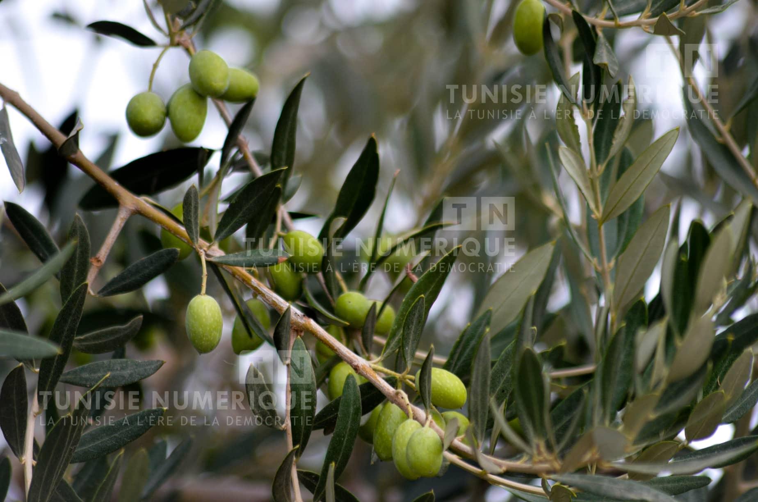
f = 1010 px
> which one is more distant the dark shadowed leaf near (150, 175) or the narrow green leaf near (61, 339)
Reply in plain English.
The dark shadowed leaf.
> Am I right that the green olive near (403, 447) is closer to the camera than the olive with glossy skin near (187, 113), or not? Write 1 for yes and 0 for no.
1
> Depth reading at pixel (529, 404)? Reply in plain English.
30.6 centimeters, roughly.
> Estimate, in the real 3D scene, the distance from the green olive near (403, 447) to the narrow green leaf near (61, 339). Reply in plain English.
Just about 11.6 centimeters.
> Which is nearer to the camera, would you say: the cluster of green olives near (192, 99) or the unripe olive fruit near (386, 429)? Reply in plain English.
The unripe olive fruit is closest.
> am i right that pixel (18, 389) is further from camera than pixel (154, 182)
Write 1 for yes and 0 for no.
0
> depth from camera for pixel (695, 25)
Reply in plain English.
Roughly 38.8 centimeters from the viewpoint.
